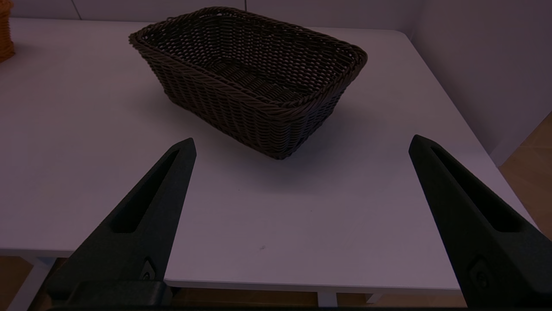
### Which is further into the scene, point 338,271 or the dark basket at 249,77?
The dark basket at 249,77

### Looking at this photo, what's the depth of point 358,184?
33.4 cm

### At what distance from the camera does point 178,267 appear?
25.9 cm

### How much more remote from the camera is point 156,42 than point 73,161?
6.3 cm

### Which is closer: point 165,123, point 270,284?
Point 270,284

